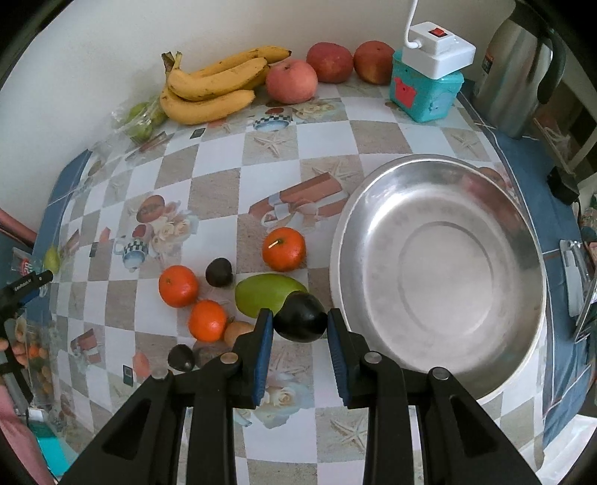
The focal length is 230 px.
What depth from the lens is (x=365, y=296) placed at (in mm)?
186

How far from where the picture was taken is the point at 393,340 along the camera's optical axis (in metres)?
0.173

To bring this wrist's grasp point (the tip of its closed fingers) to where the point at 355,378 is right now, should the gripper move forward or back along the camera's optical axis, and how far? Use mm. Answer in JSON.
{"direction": "back", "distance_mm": 61}

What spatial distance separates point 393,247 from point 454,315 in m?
0.089

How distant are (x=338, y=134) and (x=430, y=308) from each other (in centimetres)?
21.9

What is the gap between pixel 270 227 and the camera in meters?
0.221

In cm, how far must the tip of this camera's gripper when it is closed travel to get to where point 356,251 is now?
8.8

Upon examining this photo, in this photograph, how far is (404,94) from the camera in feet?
0.739

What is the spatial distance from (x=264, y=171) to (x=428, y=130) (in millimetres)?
227

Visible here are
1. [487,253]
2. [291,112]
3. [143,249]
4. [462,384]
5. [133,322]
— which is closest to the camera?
[462,384]

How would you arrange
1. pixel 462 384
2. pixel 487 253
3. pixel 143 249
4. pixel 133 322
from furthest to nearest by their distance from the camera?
pixel 143 249 → pixel 133 322 → pixel 487 253 → pixel 462 384

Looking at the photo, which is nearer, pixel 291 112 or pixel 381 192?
pixel 381 192

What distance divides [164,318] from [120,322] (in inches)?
3.14

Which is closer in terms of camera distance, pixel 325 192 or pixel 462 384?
pixel 462 384

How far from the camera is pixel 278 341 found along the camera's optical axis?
188mm

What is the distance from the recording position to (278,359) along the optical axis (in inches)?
7.19

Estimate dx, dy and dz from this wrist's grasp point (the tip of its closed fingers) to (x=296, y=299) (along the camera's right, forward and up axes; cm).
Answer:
(-0.2, -0.8, 1.4)

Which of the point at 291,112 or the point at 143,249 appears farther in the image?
the point at 291,112

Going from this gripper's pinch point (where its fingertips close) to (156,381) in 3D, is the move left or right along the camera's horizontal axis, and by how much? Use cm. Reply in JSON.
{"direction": "left", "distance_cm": 4.9}

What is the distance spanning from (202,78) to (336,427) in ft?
1.492

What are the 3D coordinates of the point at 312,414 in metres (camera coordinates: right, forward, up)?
(0.013, 0.163, -0.136)

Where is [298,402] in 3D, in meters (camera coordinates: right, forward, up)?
(0.001, 0.168, -0.126)

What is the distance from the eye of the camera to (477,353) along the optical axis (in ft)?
0.507

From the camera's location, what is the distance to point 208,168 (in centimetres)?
25.5

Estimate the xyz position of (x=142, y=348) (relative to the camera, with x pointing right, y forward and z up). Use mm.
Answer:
(-175, 200, -103)

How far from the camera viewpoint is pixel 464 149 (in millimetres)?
223
